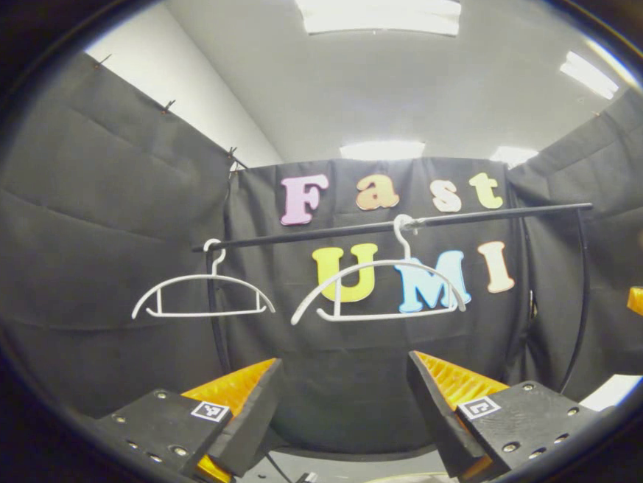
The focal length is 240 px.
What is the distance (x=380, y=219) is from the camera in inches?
46.92

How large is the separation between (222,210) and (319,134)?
79.44 inches

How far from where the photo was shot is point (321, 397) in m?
0.886

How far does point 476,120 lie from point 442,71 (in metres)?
0.887

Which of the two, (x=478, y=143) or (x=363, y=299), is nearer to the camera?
(x=363, y=299)

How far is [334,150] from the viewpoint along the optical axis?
3.007m

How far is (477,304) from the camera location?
0.916m

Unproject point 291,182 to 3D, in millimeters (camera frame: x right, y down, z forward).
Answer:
(-184, -396, 1353)

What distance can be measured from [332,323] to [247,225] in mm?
750

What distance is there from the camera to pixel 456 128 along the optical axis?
7.270 ft

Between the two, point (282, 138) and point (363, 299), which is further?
point (282, 138)

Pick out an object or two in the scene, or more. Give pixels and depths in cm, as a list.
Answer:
- black rail [401,224]: 40.6 cm

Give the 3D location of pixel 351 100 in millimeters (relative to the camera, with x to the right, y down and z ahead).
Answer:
(290, -1716, 2094)

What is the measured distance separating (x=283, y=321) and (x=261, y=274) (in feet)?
0.966

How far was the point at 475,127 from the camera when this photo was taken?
209.1 centimetres

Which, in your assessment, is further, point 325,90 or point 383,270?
point 325,90

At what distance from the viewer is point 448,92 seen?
170.8 cm

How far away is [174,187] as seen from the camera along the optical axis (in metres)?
0.934
